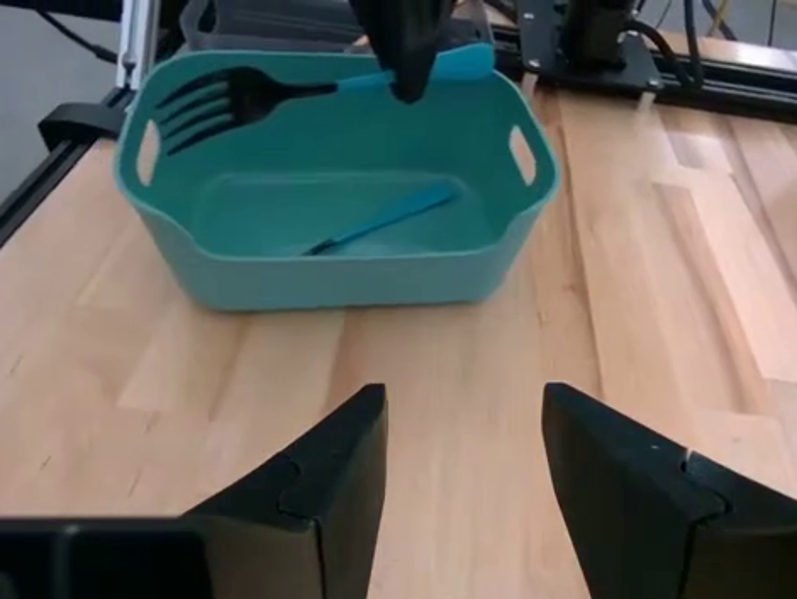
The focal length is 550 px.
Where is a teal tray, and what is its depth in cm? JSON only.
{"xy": [224, 280], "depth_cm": 26.0}
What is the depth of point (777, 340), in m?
0.321
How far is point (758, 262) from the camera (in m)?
0.367
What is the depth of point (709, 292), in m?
0.342
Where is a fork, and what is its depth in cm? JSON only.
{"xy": [248, 92], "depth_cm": 32.3}
